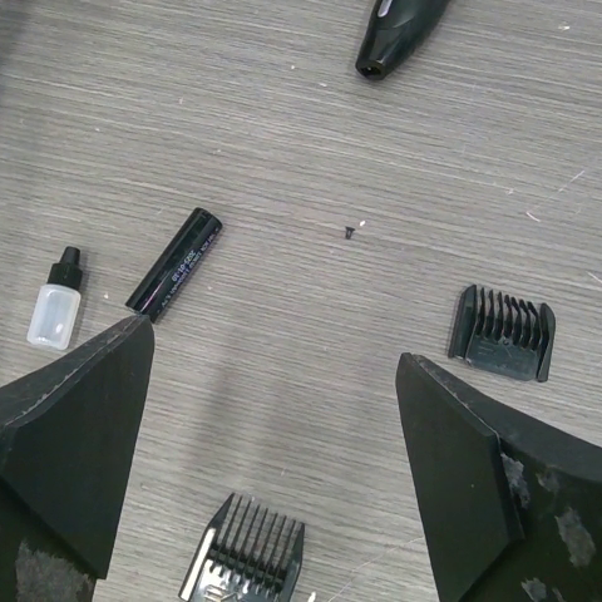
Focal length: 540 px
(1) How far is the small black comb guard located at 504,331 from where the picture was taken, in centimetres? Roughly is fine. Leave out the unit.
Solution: 28
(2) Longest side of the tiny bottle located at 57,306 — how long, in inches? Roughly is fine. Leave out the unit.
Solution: 2
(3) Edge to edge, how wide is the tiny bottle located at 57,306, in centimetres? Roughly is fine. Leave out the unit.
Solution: 2
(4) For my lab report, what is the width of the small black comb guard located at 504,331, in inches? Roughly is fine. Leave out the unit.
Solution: 2
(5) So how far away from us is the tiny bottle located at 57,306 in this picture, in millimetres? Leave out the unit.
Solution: 278
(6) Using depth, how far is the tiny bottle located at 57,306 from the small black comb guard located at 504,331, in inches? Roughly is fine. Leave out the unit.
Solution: 9
